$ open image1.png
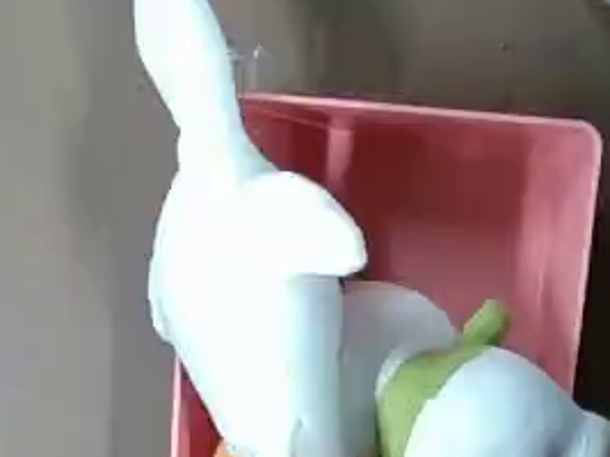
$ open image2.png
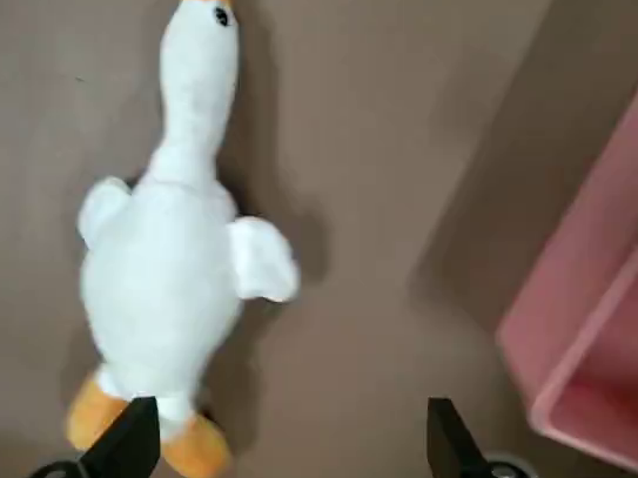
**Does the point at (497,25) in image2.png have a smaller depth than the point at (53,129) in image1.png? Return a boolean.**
true

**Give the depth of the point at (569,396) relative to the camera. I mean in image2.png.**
32.0 cm

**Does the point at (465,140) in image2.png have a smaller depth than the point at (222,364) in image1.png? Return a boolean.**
true

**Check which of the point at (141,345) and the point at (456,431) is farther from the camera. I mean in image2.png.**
the point at (141,345)

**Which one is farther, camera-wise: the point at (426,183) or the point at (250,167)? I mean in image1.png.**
the point at (426,183)

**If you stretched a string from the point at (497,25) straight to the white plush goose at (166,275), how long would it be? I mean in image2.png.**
27.4 cm

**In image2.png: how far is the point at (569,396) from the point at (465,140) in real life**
19.7 cm

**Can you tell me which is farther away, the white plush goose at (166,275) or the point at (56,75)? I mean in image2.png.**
the point at (56,75)

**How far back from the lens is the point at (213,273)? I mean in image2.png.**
28.4 cm

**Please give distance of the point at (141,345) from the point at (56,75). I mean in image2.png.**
20.2 cm

